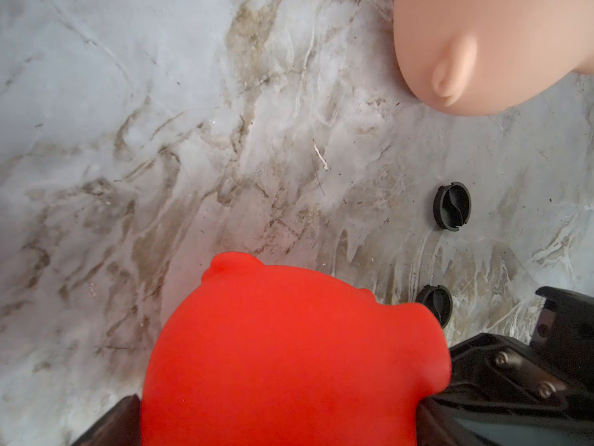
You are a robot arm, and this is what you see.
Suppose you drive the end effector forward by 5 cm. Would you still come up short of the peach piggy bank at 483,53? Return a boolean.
True
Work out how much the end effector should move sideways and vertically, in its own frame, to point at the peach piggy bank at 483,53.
Right by 9.8 cm / up by 10.8 cm
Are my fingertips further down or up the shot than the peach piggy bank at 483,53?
Down
